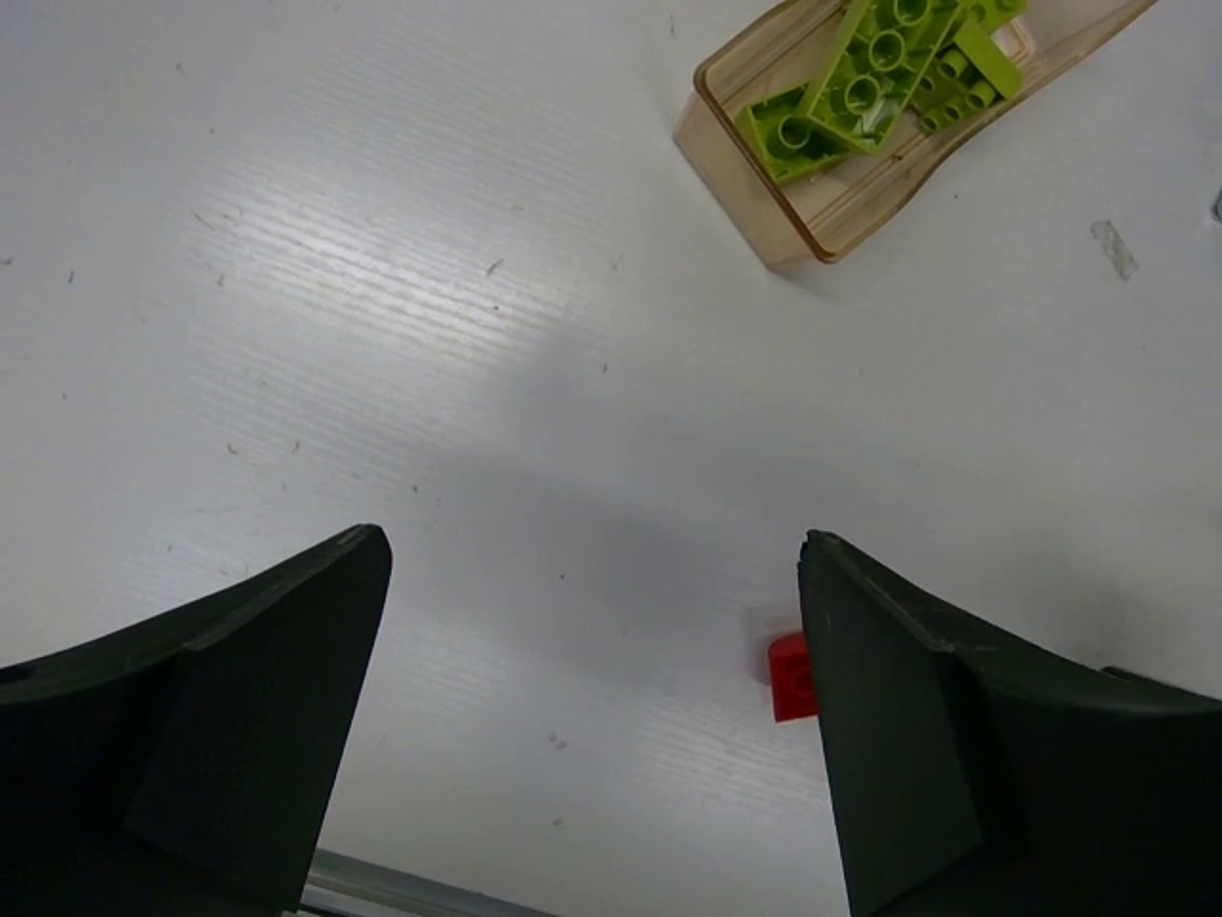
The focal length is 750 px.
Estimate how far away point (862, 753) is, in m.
0.106
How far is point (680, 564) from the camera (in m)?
0.335
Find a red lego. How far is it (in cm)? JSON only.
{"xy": [789, 675], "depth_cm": 32.5}
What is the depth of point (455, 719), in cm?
33.5
